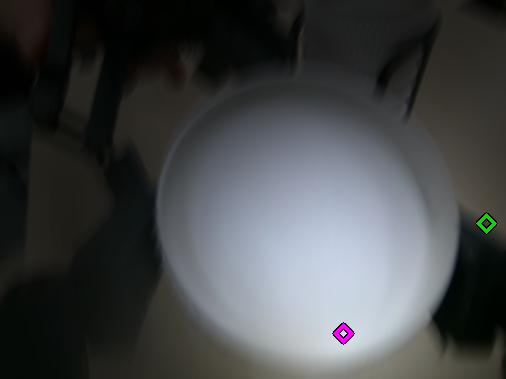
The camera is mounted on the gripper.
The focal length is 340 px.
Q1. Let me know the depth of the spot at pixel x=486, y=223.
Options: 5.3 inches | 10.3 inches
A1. 10.3 inches

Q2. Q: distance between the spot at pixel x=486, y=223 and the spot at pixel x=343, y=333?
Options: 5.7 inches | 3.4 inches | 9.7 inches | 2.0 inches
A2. 9.7 inches

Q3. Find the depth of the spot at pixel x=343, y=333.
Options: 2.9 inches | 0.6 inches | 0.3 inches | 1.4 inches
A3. 2.9 inches

